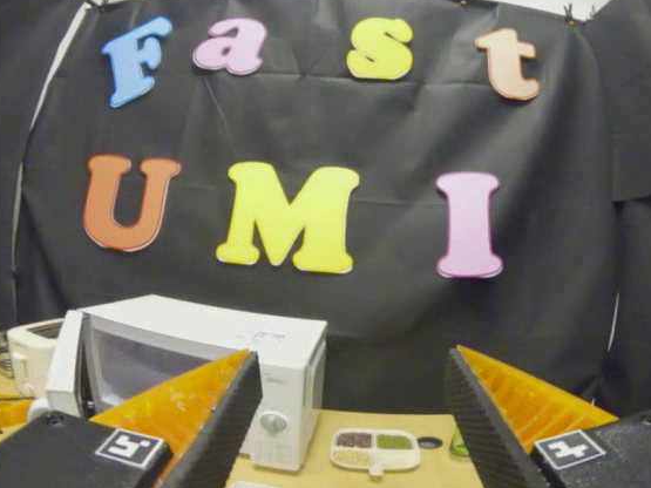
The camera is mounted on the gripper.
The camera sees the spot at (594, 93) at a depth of eighty-one centimetres.
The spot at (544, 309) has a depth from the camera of eighty-three centimetres.
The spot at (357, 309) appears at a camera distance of ninety-two centimetres.
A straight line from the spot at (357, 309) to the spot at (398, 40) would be eighty-nine centimetres long.
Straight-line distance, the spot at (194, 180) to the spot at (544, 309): one hundred two centimetres.
